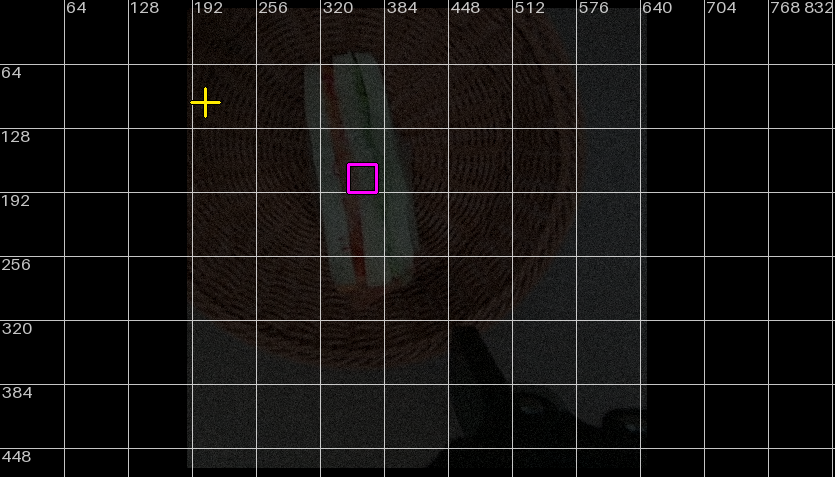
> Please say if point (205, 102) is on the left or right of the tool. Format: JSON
{"result": "left"}
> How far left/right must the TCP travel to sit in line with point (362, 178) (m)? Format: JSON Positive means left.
{"left_m": -0.009}
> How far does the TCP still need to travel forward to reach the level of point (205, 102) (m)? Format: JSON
{"result_m": 0.216}
